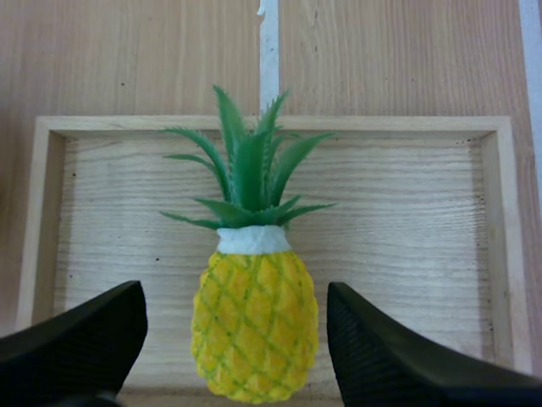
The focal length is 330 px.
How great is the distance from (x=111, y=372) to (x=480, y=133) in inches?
7.84

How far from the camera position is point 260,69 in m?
0.205

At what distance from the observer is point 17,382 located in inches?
2.41

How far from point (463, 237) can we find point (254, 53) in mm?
166

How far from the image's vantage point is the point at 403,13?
0.206 metres

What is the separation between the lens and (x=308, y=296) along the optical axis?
0.139m

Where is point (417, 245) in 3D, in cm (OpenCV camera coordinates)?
(8.0, 2.2, 18.2)

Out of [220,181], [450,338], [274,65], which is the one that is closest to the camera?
[220,181]

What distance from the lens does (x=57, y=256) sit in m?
0.188

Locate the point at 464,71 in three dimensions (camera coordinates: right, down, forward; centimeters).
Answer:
(11.8, -8.3, 20.0)

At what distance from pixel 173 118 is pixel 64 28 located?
0.112 m

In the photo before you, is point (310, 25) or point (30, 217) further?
point (310, 25)

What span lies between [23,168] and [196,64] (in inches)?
5.02

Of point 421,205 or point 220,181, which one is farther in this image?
point 421,205

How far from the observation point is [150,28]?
211 millimetres

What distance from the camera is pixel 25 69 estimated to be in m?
0.211

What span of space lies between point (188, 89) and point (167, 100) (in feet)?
0.049

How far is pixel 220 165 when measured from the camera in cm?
14.8

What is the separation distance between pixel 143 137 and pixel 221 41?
0.080m

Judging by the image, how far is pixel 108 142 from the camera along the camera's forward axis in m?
0.194

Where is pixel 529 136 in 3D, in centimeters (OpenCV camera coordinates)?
(15.4, -4.2, 19.4)

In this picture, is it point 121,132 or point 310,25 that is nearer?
point 121,132

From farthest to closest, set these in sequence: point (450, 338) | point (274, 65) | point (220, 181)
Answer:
point (274, 65) > point (450, 338) > point (220, 181)
